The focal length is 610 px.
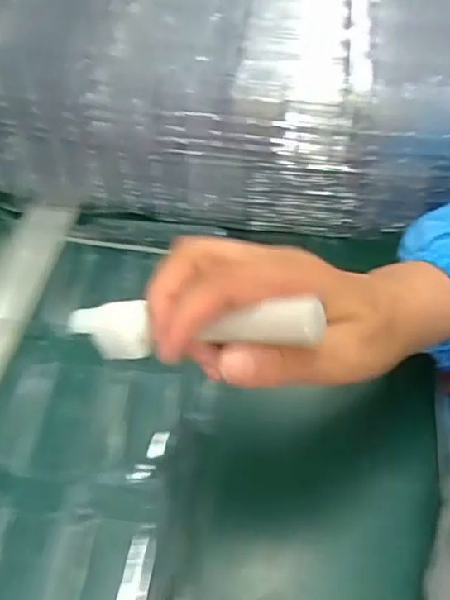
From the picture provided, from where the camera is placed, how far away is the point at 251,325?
277mm

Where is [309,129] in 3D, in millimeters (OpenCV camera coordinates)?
(58, -118, 408)

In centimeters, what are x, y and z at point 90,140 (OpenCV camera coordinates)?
(-10.1, -12.0, 45.1)

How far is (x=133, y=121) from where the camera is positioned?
0.423 meters

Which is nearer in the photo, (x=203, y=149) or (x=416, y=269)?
(x=416, y=269)

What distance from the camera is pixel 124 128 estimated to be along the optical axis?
0.431m

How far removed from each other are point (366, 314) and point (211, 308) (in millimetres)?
74

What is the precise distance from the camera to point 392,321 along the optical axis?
0.980ft

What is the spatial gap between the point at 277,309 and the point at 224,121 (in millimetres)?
192

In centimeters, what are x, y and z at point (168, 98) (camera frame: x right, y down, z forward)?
(-3.9, -14.0, 41.3)

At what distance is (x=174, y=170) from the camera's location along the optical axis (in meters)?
0.467

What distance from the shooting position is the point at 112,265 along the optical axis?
19.70 inches

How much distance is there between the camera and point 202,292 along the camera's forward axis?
0.275 meters

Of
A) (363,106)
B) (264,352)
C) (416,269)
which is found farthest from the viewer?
(363,106)

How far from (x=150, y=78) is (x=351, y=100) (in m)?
0.145

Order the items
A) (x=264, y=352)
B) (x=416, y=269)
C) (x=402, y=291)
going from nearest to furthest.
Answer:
(x=264, y=352) < (x=402, y=291) < (x=416, y=269)

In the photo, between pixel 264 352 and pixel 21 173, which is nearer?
pixel 264 352

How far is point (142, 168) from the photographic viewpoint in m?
0.471

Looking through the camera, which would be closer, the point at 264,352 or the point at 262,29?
the point at 264,352

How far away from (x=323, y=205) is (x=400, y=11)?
0.167 metres

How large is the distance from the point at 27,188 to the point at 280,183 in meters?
0.215

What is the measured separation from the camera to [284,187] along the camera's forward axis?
1.523ft

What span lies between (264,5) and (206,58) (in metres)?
0.081
